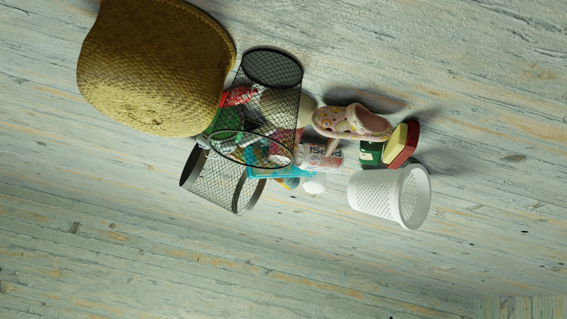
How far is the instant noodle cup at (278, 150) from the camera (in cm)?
114.7
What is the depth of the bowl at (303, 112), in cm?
104.0
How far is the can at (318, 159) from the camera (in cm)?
119.3
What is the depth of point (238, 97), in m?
1.01
